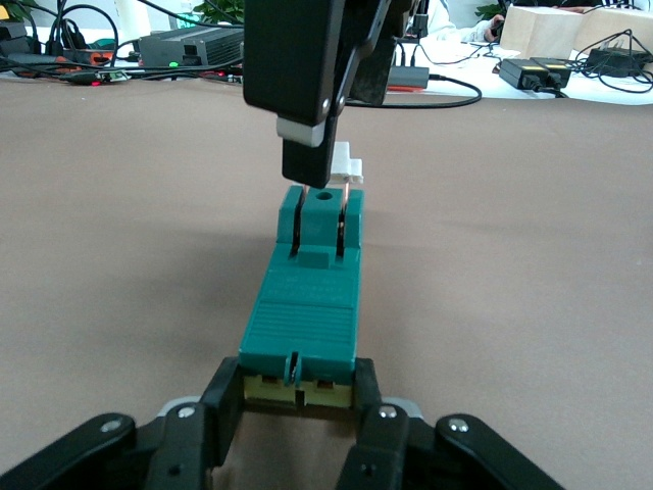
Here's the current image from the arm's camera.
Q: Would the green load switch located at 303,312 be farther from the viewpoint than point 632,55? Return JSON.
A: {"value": false}
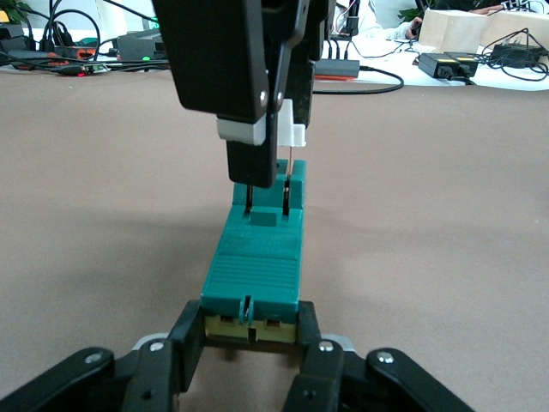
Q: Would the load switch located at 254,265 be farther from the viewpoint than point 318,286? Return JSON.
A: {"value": false}
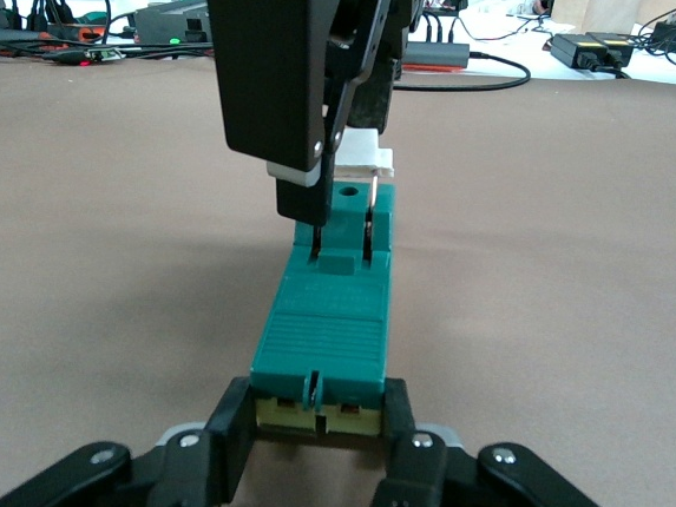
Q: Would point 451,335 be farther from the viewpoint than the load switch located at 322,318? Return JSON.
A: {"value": true}
